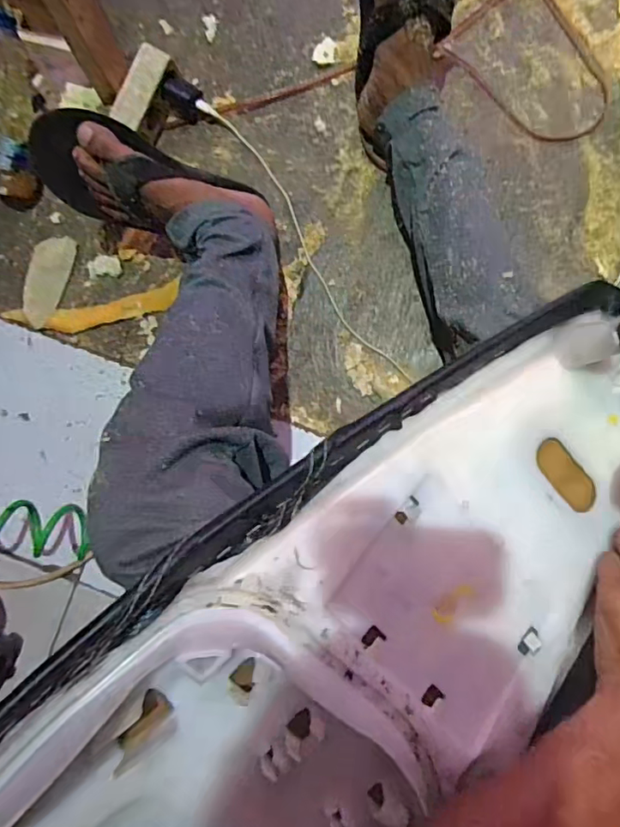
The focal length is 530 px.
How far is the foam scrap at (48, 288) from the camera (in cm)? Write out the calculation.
Edges: (65, 236), (35, 329)
Real size ≈ 13.4 cm
Size in pixels = sqrt((65 - 35)^2 + (329 - 236)^2) = 98 px
Depth = focal length * real size / size in pixels = 530 * 13.4 / 98 = 72.5 cm
